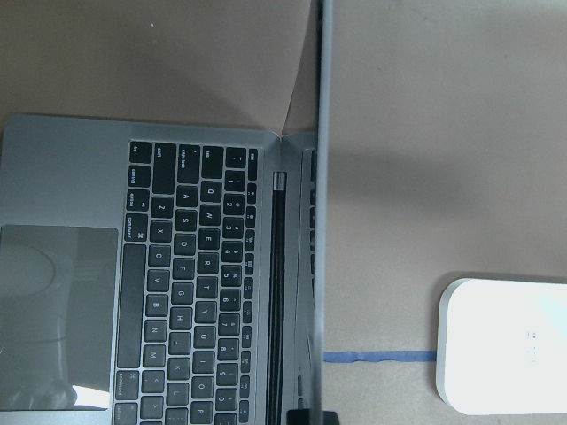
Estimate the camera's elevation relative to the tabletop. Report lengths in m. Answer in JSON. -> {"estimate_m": 0.342}
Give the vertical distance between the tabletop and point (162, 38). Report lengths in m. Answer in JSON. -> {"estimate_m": 0.000}
